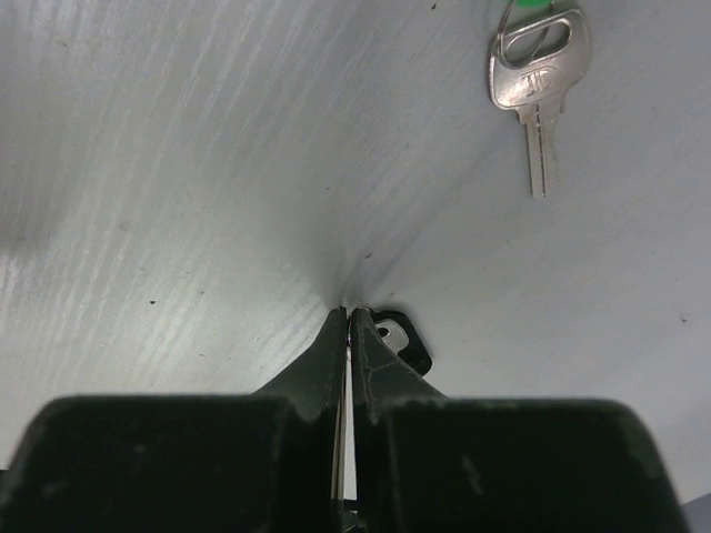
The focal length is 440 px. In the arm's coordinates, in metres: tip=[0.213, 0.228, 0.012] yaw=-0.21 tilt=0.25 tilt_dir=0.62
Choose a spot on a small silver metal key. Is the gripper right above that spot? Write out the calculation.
Small silver metal key: at (531, 88)
Where the gripper would land: (348, 308)
Offset right in the picture ≈ 0.047 m
Offset up in the picture ≈ 0.074 m
Picture right, in the arm's axes = (cos(yaw), sin(yaw)) = (cos(-0.21), sin(-0.21)) = (0.978, -0.208)
Picture up, in the arm's axes = (-sin(yaw), cos(yaw)) = (0.208, 0.978)
Move = offset right · picture right + offset up · picture up = 0.047 · (0.978, -0.208) + 0.074 · (0.208, 0.978) = (0.061, 0.063) m
Goal = tip + move = (0.213, 0.228) + (0.061, 0.063) = (0.274, 0.291) m
Length of the move = √(0.061² + 0.063²) = 0.088 m
Lined up (within 0.02 m)? 0.088 ≥ 0.02, so no
